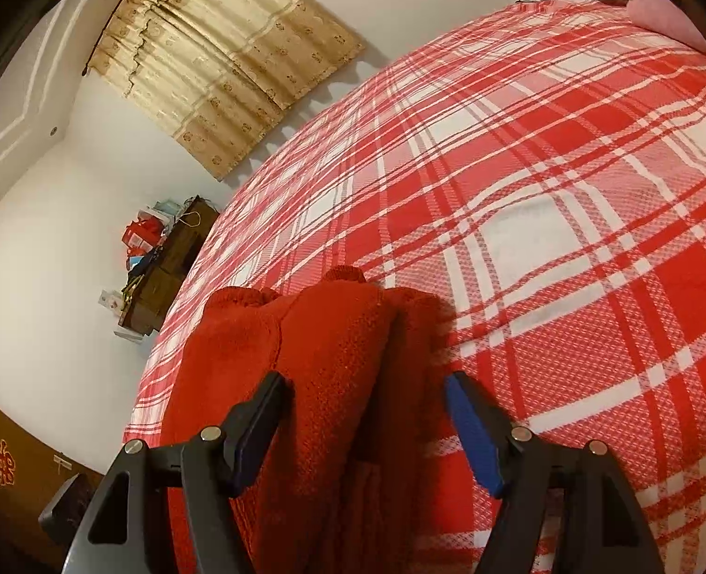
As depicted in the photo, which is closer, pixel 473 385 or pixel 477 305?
pixel 473 385

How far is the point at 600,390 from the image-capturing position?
0.06 m

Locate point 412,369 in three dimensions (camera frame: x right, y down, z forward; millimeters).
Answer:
(25, 34, 113)

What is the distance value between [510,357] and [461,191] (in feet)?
0.36

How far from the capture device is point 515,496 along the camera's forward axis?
0.149 feet

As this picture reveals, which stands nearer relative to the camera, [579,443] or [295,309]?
[579,443]

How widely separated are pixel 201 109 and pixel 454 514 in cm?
236.0

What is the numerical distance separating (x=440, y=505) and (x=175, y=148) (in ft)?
8.78

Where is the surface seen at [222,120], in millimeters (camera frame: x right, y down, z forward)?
(-954, -1221, 1673)

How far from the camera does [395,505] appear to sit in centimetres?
8.5

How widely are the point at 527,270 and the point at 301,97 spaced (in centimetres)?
203.3

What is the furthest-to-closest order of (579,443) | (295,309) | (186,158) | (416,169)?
1. (186,158)
2. (416,169)
3. (295,309)
4. (579,443)

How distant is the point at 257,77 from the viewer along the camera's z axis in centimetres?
140.7

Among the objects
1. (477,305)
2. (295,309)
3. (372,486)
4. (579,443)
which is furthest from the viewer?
(295,309)

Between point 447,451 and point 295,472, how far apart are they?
0.188 feet

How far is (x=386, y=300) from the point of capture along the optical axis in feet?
0.41

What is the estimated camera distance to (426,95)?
1.028 feet

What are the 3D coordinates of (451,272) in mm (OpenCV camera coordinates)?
(49, -8, 136)

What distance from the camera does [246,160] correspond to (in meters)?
2.01

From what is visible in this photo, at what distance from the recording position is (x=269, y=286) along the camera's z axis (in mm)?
286

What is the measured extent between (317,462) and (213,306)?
0.19m

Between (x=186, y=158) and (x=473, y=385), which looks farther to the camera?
(x=186, y=158)

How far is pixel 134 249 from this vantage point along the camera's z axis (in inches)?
76.83
